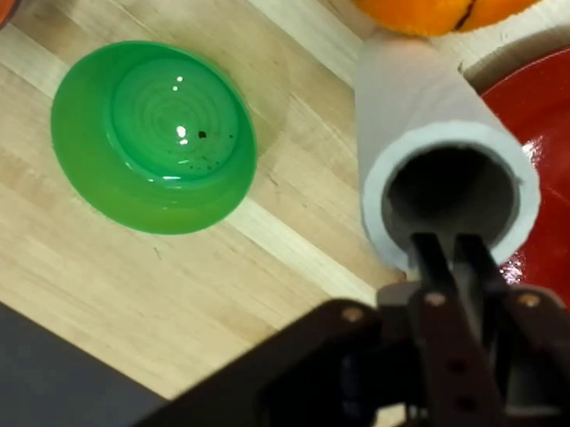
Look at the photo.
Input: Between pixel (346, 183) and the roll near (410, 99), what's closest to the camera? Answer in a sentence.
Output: Measured from the camera, the closer of pixel (346, 183) and the roll near (410, 99) is the roll near (410, 99).
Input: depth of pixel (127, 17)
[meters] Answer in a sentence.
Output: The z-distance from the camera to pixel (127, 17) is 0.357 meters.
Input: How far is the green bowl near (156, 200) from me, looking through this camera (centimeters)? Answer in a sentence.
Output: The green bowl near (156, 200) sits 38.3 centimeters from the camera.
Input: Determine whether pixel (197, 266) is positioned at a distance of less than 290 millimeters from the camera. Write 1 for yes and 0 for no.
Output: 0
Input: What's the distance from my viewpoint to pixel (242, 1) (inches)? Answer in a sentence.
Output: The camera sees pixel (242, 1) at a depth of 13.5 inches.
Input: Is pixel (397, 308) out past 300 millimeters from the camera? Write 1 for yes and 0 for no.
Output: 0
